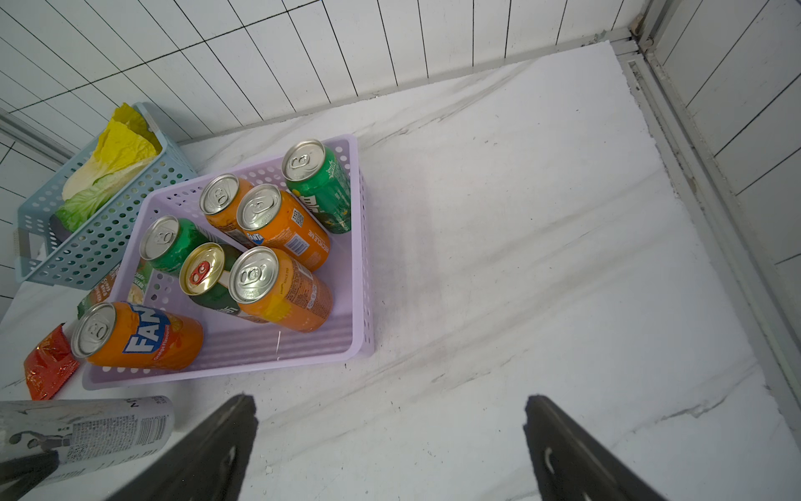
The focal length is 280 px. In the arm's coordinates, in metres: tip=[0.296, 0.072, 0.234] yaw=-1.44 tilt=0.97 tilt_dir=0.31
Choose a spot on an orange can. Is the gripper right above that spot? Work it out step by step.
Orange can: at (273, 218)
Where the gripper would land: (445, 409)
Gap right in the picture ≈ -0.154 m
Gap up in the picture ≈ 0.163 m
Picture right, in the arm's axes = (cos(yaw), sin(yaw)) = (cos(-1.44), sin(-1.44)) = (0.130, -0.991)
Picture up, in the arm's axes = (-sin(yaw), cos(yaw)) = (0.991, 0.130)
Move = gap right × picture right + gap up × picture up = -0.154 × (0.130, -0.991) + 0.163 × (0.991, 0.130) = (0.142, 0.174) m
Goal = tip + move = (0.296, 0.072) + (0.142, 0.174) = (0.438, 0.246) m
Length of the move = √(0.142² + 0.174²) = 0.225 m
Lined up (within 0.02 m)? 0.225 ≥ 0.02, so no
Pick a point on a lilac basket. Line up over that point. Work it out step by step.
Lilac basket: at (243, 347)
Where the gripper would land: (445, 409)
Gap right in the picture ≈ -0.261 m
Gap up in the picture ≈ 0.066 m
Picture right, in the arm's axes = (cos(yaw), sin(yaw)) = (cos(-1.44), sin(-1.44)) = (0.130, -0.991)
Picture up, in the arm's axes = (-sin(yaw), cos(yaw)) = (0.991, 0.130)
Move = gap right × picture right + gap up × picture up = -0.261 × (0.130, -0.991) + 0.066 × (0.991, 0.130) = (0.031, 0.267) m
Goal = tip + move = (0.296, 0.072) + (0.031, 0.267) = (0.327, 0.339) m
Length of the move = √(0.031² + 0.267²) = 0.269 m
Lined up to begin with (within 0.02 m)? 0.269 ≥ 0.02, so no
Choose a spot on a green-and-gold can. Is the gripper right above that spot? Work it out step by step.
Green-and-gold can: at (318, 181)
Where the gripper would land: (445, 409)
Gap right in the picture ≈ -0.112 m
Gap up in the picture ≈ 0.205 m
Picture right, in the arm's axes = (cos(yaw), sin(yaw)) = (cos(-1.44), sin(-1.44)) = (0.130, -0.991)
Picture up, in the arm's axes = (-sin(yaw), cos(yaw)) = (0.991, 0.130)
Move = gap right × picture right + gap up × picture up = -0.112 × (0.130, -0.991) + 0.205 × (0.991, 0.130) = (0.189, 0.138) m
Goal = tip + move = (0.296, 0.072) + (0.189, 0.138) = (0.485, 0.210) m
Length of the move = √(0.189² + 0.138²) = 0.234 m
Lined up (within 0.02 m)? 0.234 ≥ 0.02, so no
